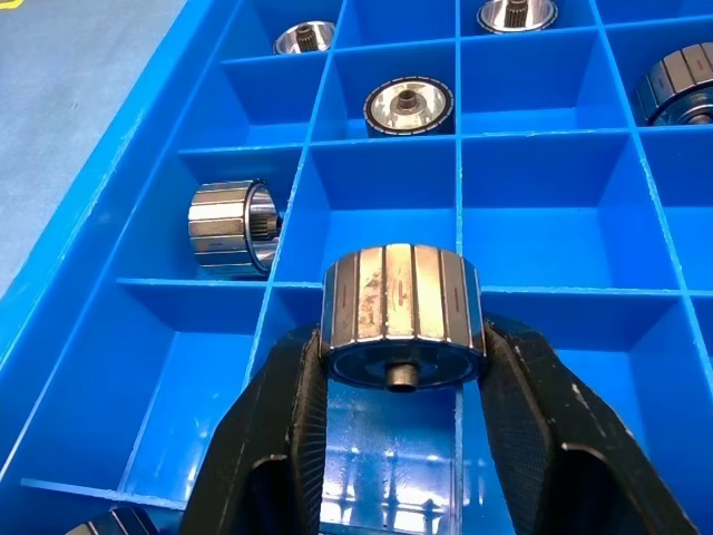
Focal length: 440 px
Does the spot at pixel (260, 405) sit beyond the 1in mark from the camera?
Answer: yes
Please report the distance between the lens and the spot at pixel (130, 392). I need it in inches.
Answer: 5.2
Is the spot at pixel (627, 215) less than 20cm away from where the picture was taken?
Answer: yes
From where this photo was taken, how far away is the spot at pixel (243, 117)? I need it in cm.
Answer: 20.2
